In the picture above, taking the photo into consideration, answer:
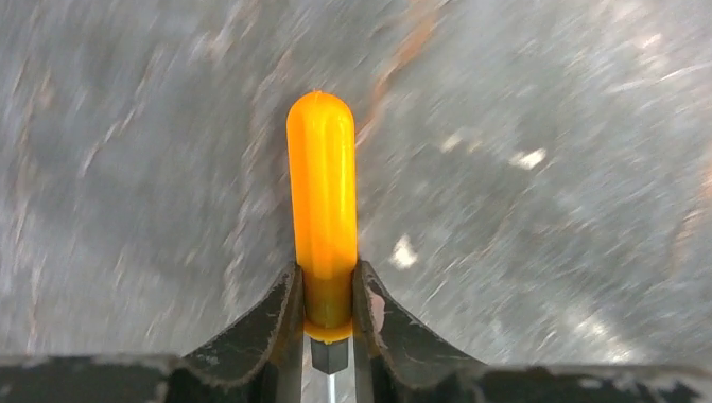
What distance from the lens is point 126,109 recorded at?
130 millimetres

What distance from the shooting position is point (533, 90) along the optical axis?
0.128 m

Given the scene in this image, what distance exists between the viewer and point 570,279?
0.497 feet

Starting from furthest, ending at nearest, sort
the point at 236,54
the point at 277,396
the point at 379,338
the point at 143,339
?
1. the point at 143,339
2. the point at 236,54
3. the point at 379,338
4. the point at 277,396

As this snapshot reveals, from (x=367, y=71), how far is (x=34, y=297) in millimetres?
138

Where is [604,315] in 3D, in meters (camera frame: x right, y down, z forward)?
(0.084, 0.039, 0.157)

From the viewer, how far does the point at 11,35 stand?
122 millimetres

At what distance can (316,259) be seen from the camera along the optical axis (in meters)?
0.130

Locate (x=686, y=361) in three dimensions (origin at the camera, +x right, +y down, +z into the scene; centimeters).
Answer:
(11.7, 5.7, 16.5)

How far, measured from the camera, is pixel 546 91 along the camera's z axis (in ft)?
0.421

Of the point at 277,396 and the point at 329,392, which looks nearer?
the point at 277,396

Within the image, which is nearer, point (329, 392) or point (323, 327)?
point (323, 327)

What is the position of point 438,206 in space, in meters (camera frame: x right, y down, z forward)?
(0.025, 0.002, 0.141)

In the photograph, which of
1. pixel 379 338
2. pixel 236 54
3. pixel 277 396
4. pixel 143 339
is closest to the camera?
pixel 277 396

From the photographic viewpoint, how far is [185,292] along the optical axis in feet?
0.504

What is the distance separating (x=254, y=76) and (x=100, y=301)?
3.82 inches

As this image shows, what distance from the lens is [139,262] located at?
0.149 meters

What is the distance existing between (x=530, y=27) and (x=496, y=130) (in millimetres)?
28

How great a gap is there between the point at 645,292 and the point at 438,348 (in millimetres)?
109

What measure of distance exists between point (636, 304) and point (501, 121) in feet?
0.267

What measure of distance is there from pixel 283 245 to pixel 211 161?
3.5cm

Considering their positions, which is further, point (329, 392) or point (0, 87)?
point (329, 392)

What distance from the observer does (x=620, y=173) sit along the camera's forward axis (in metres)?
0.138
